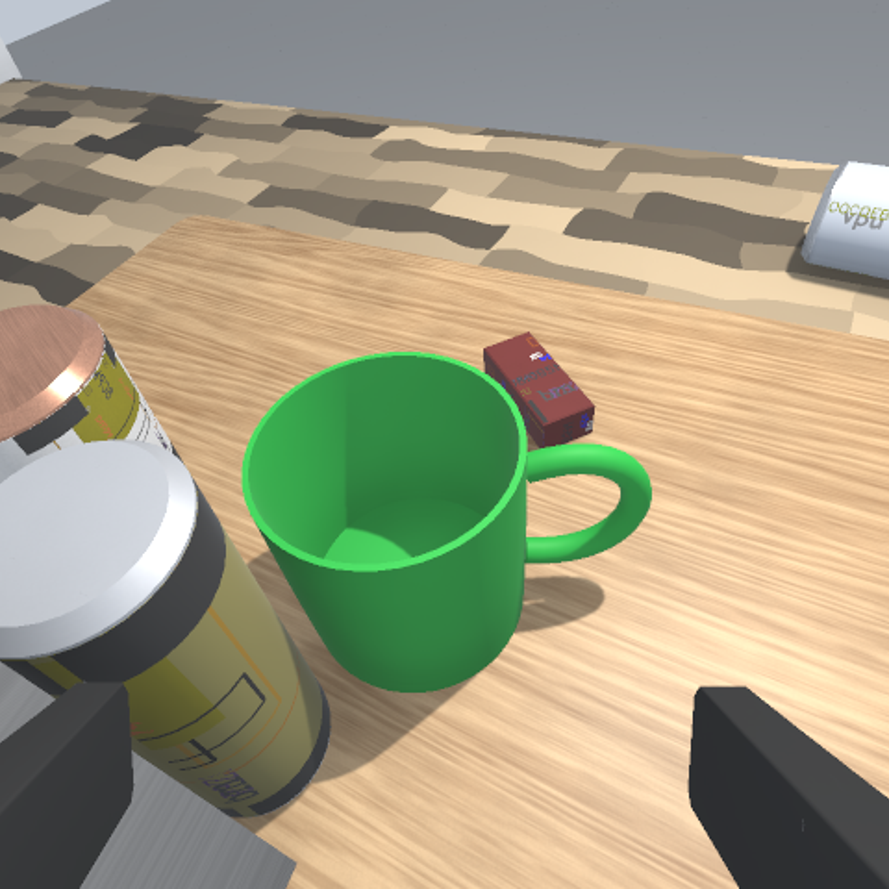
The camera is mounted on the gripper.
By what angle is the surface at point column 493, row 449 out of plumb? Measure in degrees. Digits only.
0

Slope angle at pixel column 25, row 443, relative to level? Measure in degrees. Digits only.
90

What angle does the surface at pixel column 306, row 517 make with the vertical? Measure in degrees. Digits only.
1

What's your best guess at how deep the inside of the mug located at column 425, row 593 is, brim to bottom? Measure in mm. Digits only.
82

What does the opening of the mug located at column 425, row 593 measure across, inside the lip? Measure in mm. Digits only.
83

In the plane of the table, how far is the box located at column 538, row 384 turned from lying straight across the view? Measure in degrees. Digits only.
66

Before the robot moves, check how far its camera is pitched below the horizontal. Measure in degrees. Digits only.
48

